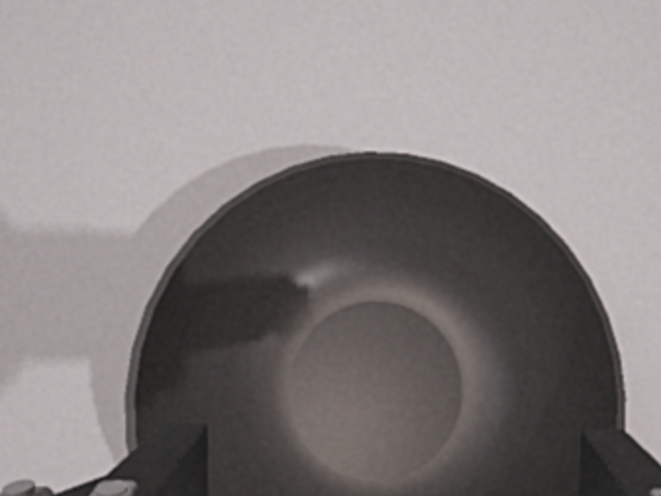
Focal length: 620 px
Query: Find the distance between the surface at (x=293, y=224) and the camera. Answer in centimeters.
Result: 25.0 centimetres.
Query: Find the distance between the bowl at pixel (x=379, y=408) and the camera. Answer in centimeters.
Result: 24.7 centimetres.
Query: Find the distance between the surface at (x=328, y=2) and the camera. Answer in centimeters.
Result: 31.2 centimetres.
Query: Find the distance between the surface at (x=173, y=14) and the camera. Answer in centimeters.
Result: 30.8 centimetres.
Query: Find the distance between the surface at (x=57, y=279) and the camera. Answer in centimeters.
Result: 26.7 centimetres.
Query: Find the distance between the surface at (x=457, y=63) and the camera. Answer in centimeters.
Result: 30.2 centimetres.
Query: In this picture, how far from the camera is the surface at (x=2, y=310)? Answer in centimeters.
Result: 26.3 centimetres.
